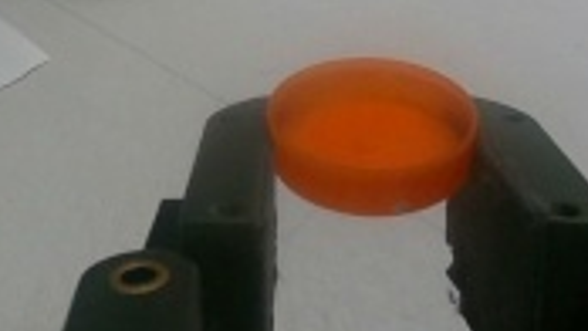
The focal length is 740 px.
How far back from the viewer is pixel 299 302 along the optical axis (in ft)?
0.560

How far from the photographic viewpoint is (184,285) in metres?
0.068

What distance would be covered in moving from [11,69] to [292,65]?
0.087 m

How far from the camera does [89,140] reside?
0.206 m

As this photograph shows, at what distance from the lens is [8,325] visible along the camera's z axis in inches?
6.54

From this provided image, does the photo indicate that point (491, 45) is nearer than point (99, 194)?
No

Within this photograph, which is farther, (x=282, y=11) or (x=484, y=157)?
(x=282, y=11)

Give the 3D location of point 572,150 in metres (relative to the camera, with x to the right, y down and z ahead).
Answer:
(0.078, -0.004, 0.205)

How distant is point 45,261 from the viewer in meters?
0.178

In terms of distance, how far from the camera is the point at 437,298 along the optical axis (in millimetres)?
172

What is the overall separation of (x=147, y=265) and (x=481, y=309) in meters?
0.040

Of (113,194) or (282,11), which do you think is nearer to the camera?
(113,194)

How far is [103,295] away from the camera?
0.066 m

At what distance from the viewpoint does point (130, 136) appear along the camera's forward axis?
20.7 cm

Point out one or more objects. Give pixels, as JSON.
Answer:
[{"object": "flat orange cap", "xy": [370, 133]}]

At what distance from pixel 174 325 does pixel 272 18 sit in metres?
0.194

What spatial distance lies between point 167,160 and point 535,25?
132mm

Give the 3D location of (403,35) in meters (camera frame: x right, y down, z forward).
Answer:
(0.036, -0.043, 0.239)
